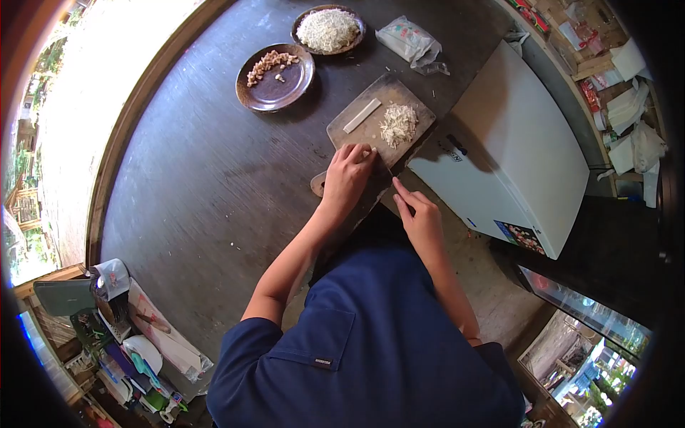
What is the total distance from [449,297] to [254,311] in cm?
36.8

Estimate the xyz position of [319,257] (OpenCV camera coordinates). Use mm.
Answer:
(-46, 118, 491)

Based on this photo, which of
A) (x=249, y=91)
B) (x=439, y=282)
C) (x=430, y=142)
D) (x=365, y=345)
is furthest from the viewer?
(x=430, y=142)

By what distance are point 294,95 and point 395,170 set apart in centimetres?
28.4

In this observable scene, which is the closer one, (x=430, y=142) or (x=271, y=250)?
(x=271, y=250)

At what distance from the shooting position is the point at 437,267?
36.0 cm

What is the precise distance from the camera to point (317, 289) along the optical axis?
0.413m

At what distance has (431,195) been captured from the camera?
4.769 feet

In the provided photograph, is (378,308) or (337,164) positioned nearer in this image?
(378,308)

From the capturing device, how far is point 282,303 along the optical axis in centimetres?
41.1

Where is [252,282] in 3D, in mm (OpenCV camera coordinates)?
(-223, 195, 506)

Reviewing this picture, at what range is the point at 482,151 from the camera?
577mm

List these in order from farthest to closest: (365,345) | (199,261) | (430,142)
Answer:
(430,142)
(199,261)
(365,345)

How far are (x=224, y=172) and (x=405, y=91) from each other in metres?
0.472

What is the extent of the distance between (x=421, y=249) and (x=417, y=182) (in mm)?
1187

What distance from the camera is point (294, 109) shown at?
46.2 centimetres

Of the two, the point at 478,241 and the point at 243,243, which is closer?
the point at 243,243

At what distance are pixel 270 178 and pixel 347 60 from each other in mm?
343

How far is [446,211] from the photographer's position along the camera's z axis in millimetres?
1447

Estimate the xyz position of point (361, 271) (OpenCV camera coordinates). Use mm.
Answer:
(39, 121, 389)

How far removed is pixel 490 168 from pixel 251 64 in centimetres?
79.2

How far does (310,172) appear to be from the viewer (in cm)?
47.4

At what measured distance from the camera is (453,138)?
0.662 metres
